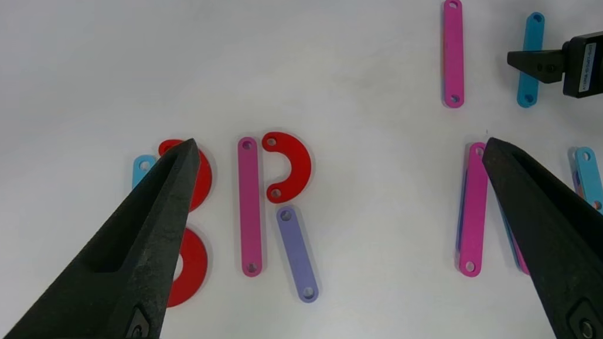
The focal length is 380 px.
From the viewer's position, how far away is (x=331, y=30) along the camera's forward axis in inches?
16.10

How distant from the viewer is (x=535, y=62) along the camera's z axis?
0.347 metres

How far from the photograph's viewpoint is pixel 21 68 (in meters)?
0.384

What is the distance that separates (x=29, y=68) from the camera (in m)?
0.384

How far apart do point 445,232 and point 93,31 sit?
410mm

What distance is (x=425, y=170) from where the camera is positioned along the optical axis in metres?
0.370

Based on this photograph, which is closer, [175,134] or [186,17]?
[175,134]

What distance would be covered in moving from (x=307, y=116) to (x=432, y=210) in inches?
6.01

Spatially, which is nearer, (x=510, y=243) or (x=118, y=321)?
(x=118, y=321)

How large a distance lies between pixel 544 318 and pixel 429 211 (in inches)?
5.58

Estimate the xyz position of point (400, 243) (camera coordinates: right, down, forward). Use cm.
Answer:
(9.3, 7.0, 35.2)

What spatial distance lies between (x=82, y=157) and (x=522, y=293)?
43.2 centimetres

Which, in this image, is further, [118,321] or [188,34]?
[188,34]

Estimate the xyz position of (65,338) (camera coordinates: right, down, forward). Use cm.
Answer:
(-4.0, 2.9, 6.5)

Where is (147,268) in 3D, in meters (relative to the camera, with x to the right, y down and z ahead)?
(-0.033, 0.021, 0.082)

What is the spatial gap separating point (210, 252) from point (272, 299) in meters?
0.069

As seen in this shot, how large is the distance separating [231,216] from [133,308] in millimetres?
279

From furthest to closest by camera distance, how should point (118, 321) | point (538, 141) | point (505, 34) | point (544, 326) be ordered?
point (505, 34) → point (538, 141) → point (544, 326) → point (118, 321)

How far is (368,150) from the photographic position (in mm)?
374

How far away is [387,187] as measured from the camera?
14.36 inches

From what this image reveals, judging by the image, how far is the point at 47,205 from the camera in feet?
1.148

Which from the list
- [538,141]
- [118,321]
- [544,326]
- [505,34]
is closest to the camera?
[118,321]

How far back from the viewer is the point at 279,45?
40.1cm
